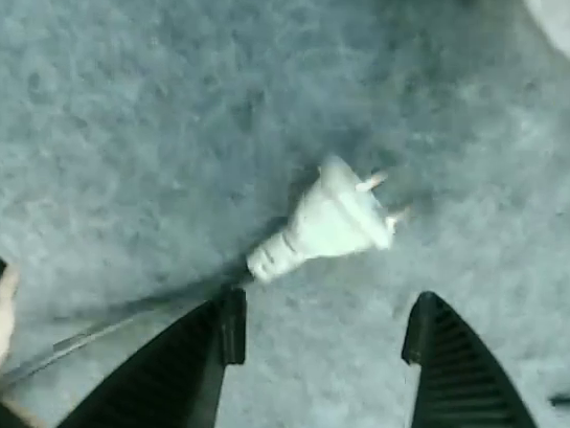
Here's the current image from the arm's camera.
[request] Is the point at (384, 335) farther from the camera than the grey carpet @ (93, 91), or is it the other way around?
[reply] Probably the point at (384, 335).
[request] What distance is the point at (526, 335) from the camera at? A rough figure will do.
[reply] I'd estimate 15 cm.
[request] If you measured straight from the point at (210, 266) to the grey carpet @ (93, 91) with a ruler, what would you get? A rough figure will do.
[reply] Around 6 cm.
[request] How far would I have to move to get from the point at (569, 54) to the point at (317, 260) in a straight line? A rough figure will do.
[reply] I get 8 cm.
